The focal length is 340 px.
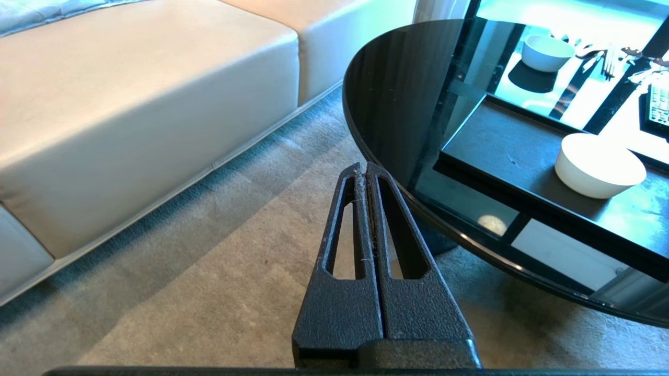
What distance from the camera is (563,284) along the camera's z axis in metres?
0.42

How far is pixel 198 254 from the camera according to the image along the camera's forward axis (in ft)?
3.04

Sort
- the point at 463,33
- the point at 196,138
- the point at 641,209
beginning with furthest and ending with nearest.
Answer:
the point at 463,33, the point at 196,138, the point at 641,209

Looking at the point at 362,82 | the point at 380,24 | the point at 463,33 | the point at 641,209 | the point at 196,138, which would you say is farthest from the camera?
the point at 380,24

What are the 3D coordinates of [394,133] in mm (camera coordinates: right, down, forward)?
(103, -111, 615)

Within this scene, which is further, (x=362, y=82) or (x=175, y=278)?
(x=175, y=278)

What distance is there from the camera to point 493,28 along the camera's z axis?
1013mm

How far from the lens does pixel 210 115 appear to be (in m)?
0.85

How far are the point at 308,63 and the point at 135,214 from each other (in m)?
0.68

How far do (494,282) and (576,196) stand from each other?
1.539 feet

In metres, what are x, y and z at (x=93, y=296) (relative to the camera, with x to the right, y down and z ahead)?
(-0.598, 0.247, 0.827)

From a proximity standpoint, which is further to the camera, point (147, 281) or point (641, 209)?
point (147, 281)

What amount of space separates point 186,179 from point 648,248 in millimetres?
942

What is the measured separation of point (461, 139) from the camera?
60.8 centimetres

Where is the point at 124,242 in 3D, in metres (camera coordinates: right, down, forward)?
(-0.586, 0.128, 0.932)

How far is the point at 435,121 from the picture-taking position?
0.65 metres

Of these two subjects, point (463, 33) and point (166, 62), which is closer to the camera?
point (166, 62)

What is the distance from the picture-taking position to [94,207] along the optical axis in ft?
2.33

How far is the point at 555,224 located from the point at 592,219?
58 mm

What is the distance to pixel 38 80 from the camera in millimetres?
675

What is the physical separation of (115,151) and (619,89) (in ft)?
3.72

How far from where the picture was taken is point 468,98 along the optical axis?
720mm

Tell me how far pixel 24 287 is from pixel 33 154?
1.042 ft
